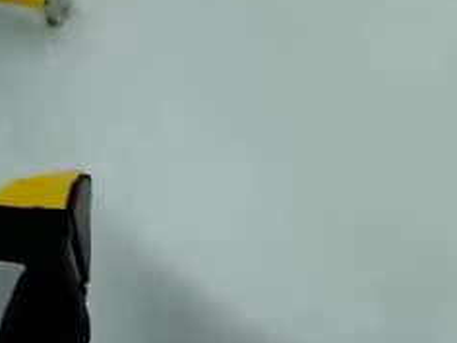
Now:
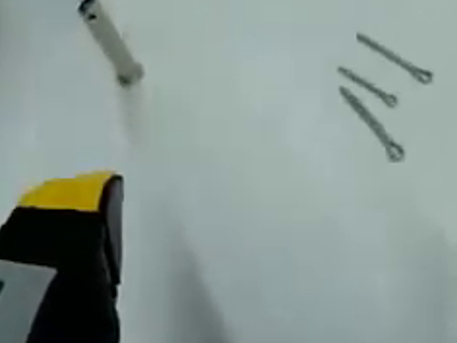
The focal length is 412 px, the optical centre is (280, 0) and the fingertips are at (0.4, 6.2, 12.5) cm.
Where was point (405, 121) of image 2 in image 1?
out of view
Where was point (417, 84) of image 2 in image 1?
out of view
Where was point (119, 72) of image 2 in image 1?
[46, 16]
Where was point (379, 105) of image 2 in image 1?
out of view
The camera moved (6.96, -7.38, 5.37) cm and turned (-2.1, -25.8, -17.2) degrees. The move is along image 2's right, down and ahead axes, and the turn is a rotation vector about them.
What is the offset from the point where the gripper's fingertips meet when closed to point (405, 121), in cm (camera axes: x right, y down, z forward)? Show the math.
In image 1: out of view, so can't triangulate
Depth: about 19.8 cm
Right of the camera: about 6.4 cm
Down from the camera: about 6.2 cm
Offset = (right, down, depth) - fingertips = (6.4, 6.2, 19.8) - (0.4, 6.2, 12.5) = (6.0, 0.0, 7.3) cm
Between the fingers? no
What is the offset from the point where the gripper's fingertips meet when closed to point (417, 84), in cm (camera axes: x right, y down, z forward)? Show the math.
In image 1: out of view, so can't triangulate
Depth: about 21.3 cm
Right of the camera: about 7.5 cm
Down from the camera: about 4.6 cm
Offset = (right, down, depth) - fingertips = (7.5, 4.6, 21.3) - (0.4, 6.2, 12.5) = (7.1, -1.6, 8.8) cm
Between the fingers? no
